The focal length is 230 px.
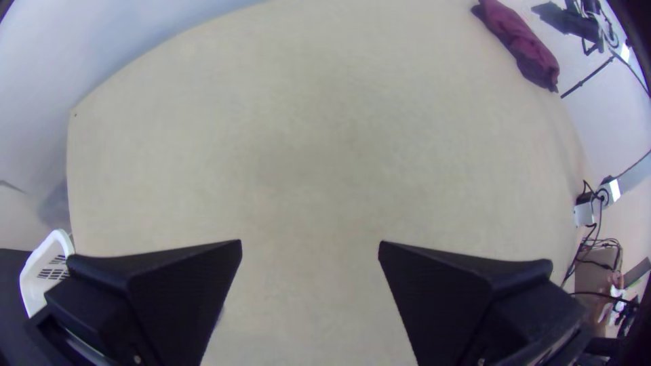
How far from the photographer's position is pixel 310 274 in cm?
23.0

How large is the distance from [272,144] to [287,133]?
21 mm

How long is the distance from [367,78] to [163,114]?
0.922 ft

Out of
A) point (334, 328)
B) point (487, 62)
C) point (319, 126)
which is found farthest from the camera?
point (487, 62)

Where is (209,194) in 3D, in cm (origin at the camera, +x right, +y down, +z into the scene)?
(-11.0, 0.7, 24.2)

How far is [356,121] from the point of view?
27.0 cm

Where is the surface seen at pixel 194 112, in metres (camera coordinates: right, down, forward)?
(-0.146, -0.095, 0.263)

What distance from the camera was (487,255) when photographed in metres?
0.242

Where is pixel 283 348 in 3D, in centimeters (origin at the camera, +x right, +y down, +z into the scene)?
(-2.8, 17.5, 20.9)

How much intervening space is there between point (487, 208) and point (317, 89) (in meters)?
0.285

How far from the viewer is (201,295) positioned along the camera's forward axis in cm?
6.9

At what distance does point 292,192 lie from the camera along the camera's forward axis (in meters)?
0.247

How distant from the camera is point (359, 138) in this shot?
0.870 ft

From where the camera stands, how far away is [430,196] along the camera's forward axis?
0.836 feet

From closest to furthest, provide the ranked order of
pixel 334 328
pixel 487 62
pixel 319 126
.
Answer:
1. pixel 334 328
2. pixel 319 126
3. pixel 487 62

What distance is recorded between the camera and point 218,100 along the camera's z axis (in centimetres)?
26.8

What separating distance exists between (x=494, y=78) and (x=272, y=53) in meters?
0.425

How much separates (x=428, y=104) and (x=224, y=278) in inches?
12.67

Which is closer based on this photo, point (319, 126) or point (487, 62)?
point (319, 126)

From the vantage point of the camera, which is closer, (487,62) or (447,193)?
(447,193)

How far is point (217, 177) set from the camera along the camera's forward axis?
0.809 ft

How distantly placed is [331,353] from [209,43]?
455mm
